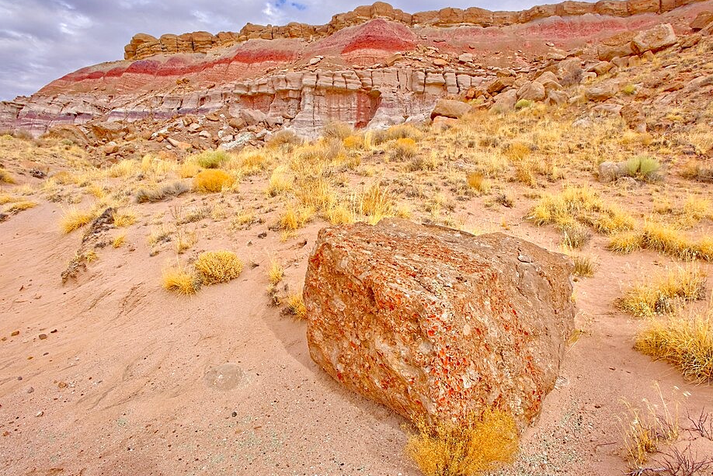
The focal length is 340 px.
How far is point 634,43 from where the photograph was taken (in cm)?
1820

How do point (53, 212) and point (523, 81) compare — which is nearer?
point (53, 212)

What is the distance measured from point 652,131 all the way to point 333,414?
42.3 feet

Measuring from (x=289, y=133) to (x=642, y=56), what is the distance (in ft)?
61.9

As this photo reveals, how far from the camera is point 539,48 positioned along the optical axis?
94.4 ft

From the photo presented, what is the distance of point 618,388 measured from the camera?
7.62ft

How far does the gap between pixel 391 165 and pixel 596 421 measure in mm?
7504

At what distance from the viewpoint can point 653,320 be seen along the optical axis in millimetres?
2721

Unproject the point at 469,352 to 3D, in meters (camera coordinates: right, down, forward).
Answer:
(0.65, 0.66, 1.93)

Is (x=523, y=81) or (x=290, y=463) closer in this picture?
(x=290, y=463)

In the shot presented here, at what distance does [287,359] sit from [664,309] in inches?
133

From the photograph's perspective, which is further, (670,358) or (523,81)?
(523,81)

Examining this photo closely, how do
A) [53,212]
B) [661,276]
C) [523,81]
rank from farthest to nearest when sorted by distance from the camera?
[523,81] > [53,212] > [661,276]

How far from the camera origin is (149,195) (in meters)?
7.43

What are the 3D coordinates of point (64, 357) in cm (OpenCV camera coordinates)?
(-279, 114, 315)

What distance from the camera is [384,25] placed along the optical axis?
31.4 m

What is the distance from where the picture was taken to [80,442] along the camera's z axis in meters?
2.20

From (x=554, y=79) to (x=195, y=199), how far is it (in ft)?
60.3

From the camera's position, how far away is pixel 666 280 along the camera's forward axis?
338cm

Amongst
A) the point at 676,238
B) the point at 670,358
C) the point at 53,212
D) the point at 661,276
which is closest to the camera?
the point at 670,358

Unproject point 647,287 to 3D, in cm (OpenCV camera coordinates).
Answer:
(289, 49, 339)

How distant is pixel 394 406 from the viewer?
2.13 m

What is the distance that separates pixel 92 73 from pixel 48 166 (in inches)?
1229
